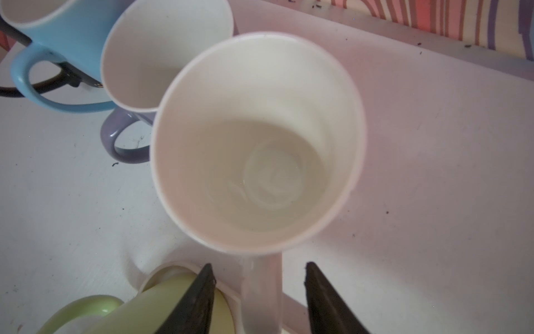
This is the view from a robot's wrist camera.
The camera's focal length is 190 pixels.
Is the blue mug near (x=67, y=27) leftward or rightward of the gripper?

The blue mug near (x=67, y=27)? left.

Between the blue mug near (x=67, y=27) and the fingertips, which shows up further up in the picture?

The blue mug near (x=67, y=27) is further up in the picture.

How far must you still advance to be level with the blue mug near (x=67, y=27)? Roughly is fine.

8 centimeters more.

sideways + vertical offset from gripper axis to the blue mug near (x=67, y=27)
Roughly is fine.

It's 11 centimeters to the left and 11 centimeters up in the gripper's frame.

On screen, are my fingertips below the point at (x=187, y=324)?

No.

